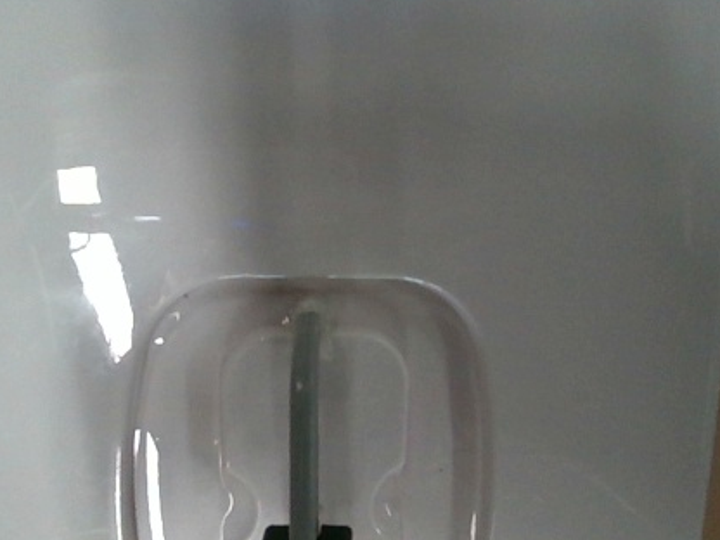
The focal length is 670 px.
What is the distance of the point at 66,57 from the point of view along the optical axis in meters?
0.20

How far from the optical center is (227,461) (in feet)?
0.68

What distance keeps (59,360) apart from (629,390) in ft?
0.62

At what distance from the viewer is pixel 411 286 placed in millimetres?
214

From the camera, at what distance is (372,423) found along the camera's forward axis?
21.5 centimetres

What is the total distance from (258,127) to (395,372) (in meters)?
0.09

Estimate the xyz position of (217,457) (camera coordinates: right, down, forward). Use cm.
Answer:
(-4.5, 5.9, 20.6)

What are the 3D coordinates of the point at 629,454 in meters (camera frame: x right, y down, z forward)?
(0.096, 0.066, 0.237)

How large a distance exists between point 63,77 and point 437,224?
4.68 inches

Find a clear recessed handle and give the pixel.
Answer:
(303, 411)

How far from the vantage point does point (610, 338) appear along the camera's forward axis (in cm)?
22.8

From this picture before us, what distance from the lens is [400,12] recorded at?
20.2 centimetres

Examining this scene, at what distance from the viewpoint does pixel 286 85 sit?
0.20m

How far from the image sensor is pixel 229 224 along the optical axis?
0.20 metres

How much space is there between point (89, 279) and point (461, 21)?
136 millimetres
